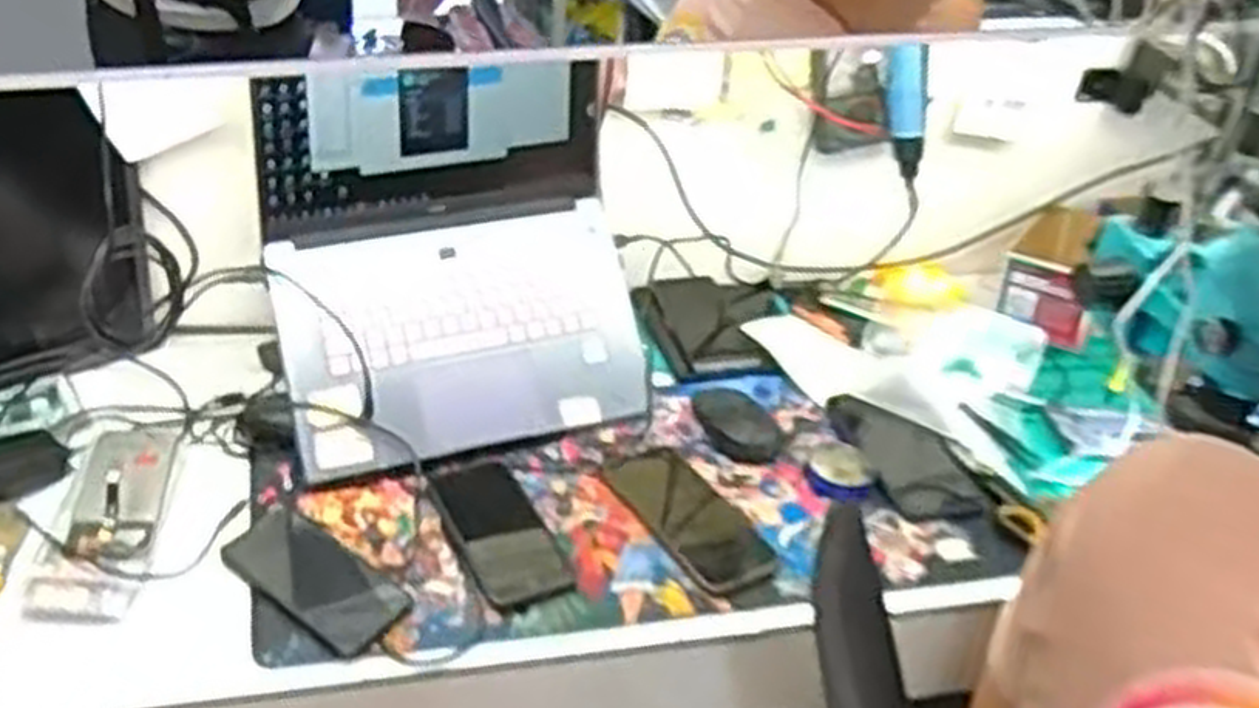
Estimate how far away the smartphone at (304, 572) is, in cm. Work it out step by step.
Edge pixels: (249, 526), (386, 634)
Physical size across the view ~ 14.9 cm
Apparent size = sqrt((386 - 249)**2 + (634 - 526)**2) = 174 px
Focal length ~ 1190 px
Distance = focal length * physical size / apparent size = 1190 * 14.9 / 174 = 101.9 cm
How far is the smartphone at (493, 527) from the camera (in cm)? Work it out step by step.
Edge pixels: (454, 465), (542, 602)
Physical size across the view ~ 14.6 cm
Apparent size = sqrt((542 - 454)**2 + (602 - 465)**2) = 163 px
Distance = focal length * physical size / apparent size = 1190 * 14.6 / 163 = 106.6 cm
